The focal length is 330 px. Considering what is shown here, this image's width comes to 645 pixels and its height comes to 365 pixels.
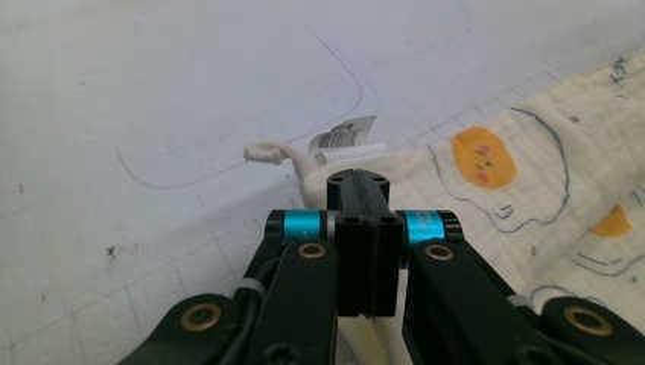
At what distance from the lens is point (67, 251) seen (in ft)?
0.455

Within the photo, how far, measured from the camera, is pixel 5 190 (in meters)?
0.150

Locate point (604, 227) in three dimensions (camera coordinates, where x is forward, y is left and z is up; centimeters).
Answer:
(17.5, -15.1, -2.4)

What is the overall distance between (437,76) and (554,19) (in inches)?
6.20

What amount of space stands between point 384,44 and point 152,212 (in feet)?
0.622

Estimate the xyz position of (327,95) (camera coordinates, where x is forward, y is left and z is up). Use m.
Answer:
(0.206, -0.003, 0.054)

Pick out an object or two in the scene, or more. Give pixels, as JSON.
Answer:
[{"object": "white label", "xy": [344, 137]}]

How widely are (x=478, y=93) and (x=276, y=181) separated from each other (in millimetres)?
153

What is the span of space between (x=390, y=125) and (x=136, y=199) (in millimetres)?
142

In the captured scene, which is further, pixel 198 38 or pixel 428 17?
pixel 428 17

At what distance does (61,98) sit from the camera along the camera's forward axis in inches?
7.19

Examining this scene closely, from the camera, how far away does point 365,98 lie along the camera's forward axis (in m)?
0.208

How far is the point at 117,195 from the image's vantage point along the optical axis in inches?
6.10

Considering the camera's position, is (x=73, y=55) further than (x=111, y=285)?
Yes

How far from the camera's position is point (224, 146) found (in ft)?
0.579

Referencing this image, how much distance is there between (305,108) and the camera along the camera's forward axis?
7.77 inches

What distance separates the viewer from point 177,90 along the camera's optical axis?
0.194 metres

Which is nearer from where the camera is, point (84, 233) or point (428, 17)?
point (84, 233)
